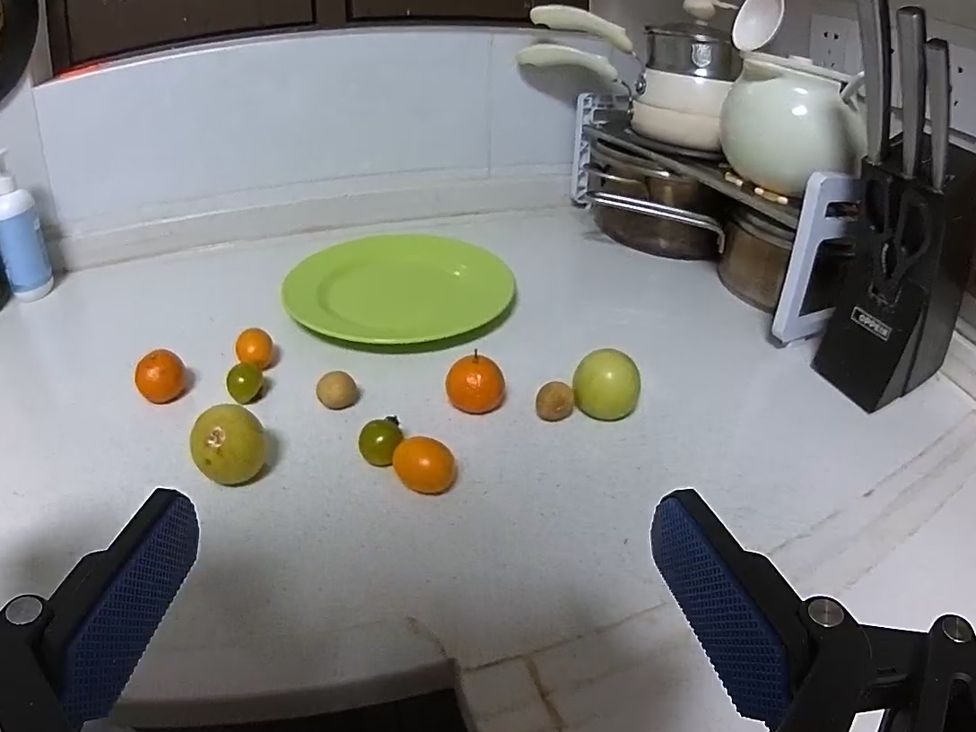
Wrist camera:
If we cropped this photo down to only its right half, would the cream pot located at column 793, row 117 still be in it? yes
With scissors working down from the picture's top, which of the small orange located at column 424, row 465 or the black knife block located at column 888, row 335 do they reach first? the black knife block
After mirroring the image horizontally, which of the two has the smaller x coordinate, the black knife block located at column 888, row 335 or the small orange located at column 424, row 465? the black knife block
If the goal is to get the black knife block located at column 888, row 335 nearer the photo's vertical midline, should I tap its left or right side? right
